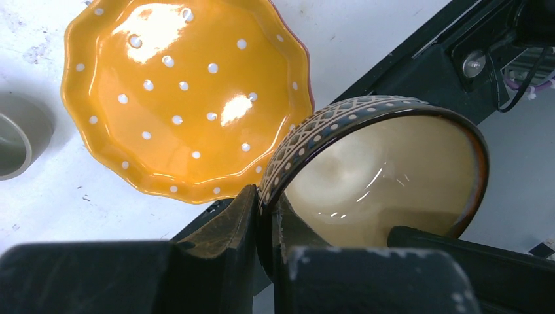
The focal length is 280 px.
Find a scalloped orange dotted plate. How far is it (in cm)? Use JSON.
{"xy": [188, 97], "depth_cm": 24.1}
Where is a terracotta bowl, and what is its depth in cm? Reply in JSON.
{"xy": [378, 167], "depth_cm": 15.9}
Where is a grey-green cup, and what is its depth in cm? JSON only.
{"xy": [25, 124], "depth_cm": 23.0}
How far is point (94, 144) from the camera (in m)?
0.240
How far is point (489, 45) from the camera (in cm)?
32.9
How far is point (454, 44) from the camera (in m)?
0.322
